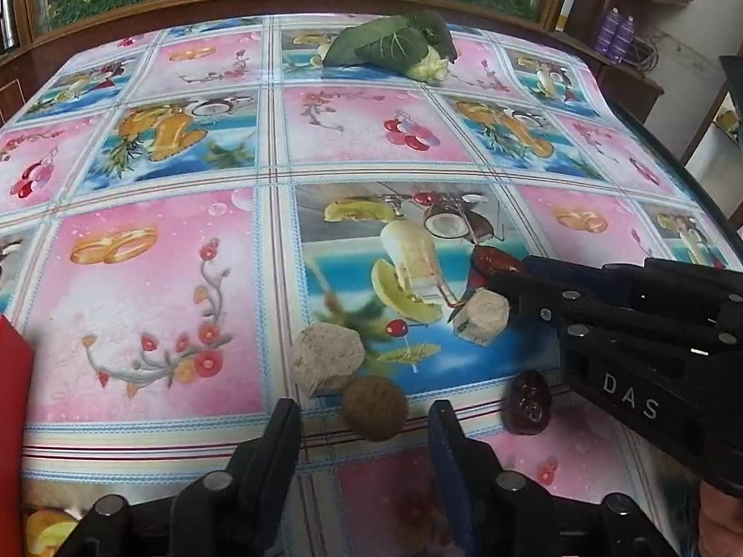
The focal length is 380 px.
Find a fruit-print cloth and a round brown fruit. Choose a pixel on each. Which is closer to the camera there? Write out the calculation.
Fruit-print cloth: pixel (154, 294), depth: about 15.1 cm
Round brown fruit: pixel (374, 407), depth: about 11.9 cm
Compare the depths: 11.9 < 15.1
Closer: round brown fruit
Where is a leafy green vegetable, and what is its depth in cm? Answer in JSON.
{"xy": [399, 46], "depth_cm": 29.9}
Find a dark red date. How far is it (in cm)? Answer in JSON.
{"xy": [528, 404], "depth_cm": 12.9}
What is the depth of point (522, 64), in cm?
39.4
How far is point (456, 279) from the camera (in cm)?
17.7
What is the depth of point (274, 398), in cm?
13.4
